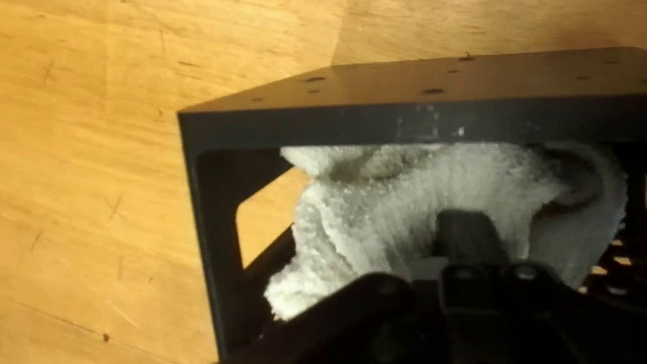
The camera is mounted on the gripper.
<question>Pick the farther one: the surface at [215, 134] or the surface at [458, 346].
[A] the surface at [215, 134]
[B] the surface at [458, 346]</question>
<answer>A</answer>
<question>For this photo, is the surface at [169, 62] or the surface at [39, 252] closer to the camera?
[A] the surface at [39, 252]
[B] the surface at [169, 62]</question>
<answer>B</answer>
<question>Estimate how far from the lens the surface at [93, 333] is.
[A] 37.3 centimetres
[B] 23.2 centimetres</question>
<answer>A</answer>
